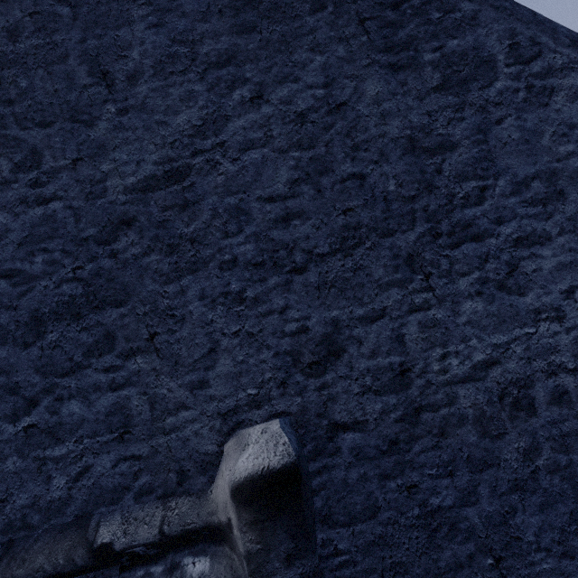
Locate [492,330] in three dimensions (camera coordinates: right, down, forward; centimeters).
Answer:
(137, 28, 194)

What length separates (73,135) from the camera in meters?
2.05

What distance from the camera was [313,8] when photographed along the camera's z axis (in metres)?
2.11

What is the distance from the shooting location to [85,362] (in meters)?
1.94

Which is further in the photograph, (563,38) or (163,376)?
(563,38)

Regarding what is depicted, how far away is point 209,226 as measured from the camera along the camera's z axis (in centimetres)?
200

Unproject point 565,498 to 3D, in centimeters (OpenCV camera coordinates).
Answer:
(180, 136, 188)

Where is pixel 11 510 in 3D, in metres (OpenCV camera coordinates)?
(-1.76, 1.41, 1.83)

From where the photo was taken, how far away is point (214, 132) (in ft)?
6.70

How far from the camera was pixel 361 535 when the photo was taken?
187 centimetres

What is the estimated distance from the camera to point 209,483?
1896mm

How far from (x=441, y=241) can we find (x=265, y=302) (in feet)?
4.17

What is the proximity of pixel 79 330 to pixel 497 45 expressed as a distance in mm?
3560

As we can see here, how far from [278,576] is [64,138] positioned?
10.2ft

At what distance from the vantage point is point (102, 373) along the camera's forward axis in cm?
193

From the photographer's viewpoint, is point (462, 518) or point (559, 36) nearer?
point (462, 518)

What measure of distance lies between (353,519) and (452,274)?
1746 millimetres

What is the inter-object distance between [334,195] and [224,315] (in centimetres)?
112

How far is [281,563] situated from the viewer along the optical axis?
1610 millimetres

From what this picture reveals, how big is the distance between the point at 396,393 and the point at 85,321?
215 centimetres

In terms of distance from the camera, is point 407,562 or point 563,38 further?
point 563,38
